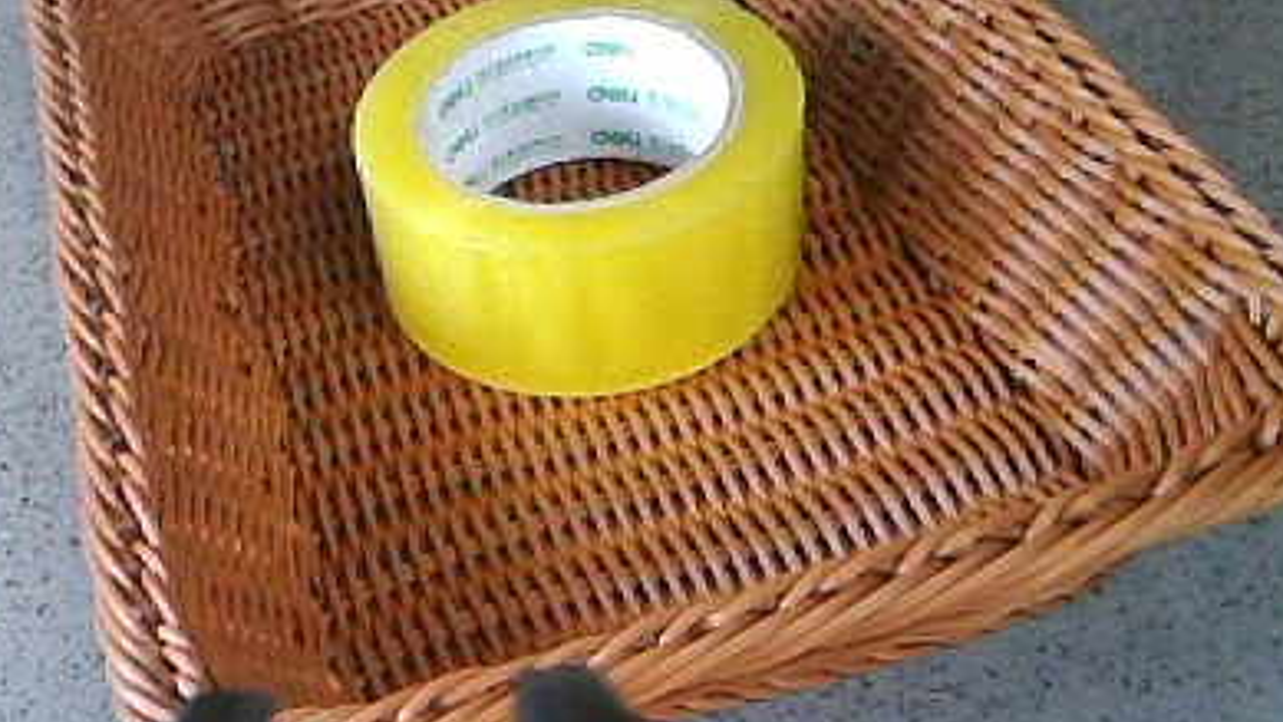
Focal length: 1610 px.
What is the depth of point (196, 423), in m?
0.360
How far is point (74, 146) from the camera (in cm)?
40.6
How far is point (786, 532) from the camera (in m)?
0.353
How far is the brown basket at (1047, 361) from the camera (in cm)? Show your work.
Actual size ≈ 23.5 cm
Opposite edges: (80, 387), (1122, 83)
Size in the image = √((1122 - 80)² + (387 - 83)²) = 1085 px
Depth = focal length × actual size / size in the image = 1610 × 23.5 / 1085 = 34.9 cm
